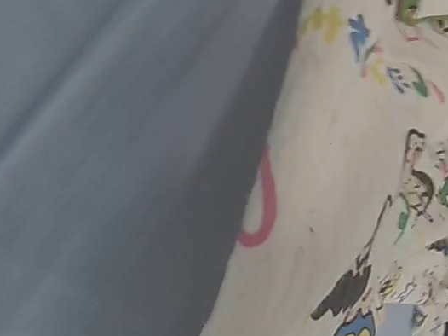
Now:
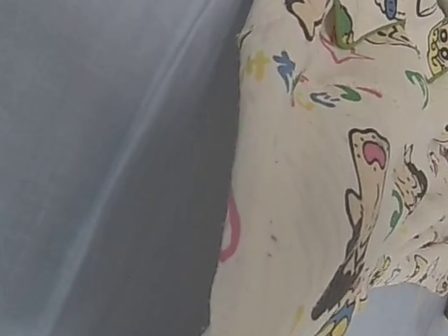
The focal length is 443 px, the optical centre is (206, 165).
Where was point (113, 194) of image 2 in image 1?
[27, 151]
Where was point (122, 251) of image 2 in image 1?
[26, 238]
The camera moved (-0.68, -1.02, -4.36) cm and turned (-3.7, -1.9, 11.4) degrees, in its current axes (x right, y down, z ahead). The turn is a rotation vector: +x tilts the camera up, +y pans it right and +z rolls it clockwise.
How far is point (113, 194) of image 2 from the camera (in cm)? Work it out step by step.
In image 1: (27, 151)
Lens distortion: too large to triangulate
Estimated depth ~ 13.5 cm
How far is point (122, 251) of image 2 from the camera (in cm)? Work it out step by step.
In image 1: (26, 238)
Lens distortion: too large to triangulate
Estimated depth ~ 14.2 cm
